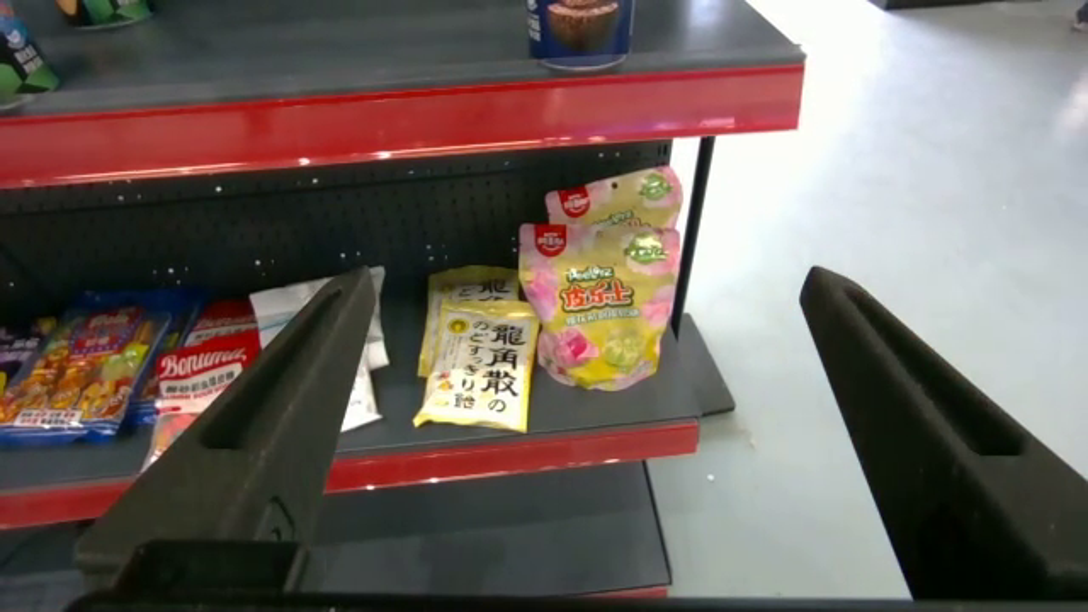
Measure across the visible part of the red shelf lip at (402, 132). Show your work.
Physical size ~ 3.8 cm
Edges: (399, 93), (404, 157)
Size in the image = sqrt((404 - 399)**2 + (157 - 93)**2) = 64 px
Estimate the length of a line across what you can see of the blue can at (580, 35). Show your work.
Physical size ~ 6.2 cm
Edges: (529, 35), (631, 35)
Size in the image = 631 - 529 = 102 px
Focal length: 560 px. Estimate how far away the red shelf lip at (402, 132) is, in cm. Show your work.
Depth = focal length * physical size / size in the image = 560 * 3.8 / 64 = 33.2 cm
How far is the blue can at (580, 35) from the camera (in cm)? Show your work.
Depth = focal length * physical size / size in the image = 560 * 6.2 / 102 = 34.0 cm
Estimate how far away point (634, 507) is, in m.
1.00
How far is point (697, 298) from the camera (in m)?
1.48
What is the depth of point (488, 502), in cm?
101.0
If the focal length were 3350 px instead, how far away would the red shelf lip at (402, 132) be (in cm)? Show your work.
Depth = focal length * physical size / size in the image = 3350 * 3.8 / 64 = 198.9 cm
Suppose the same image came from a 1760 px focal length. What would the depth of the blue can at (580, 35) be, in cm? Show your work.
Depth = focal length * physical size / size in the image = 1760 * 6.2 / 102 = 107.0 cm
